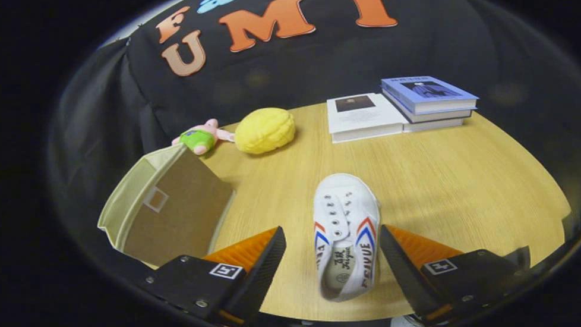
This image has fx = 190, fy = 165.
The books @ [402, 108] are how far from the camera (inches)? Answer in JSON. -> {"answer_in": 13.6}
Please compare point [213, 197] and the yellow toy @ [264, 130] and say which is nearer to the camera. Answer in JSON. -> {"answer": "point [213, 197]"}
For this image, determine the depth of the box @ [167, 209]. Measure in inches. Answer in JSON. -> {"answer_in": 8.1}
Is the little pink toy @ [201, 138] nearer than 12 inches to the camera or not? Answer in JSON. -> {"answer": false}
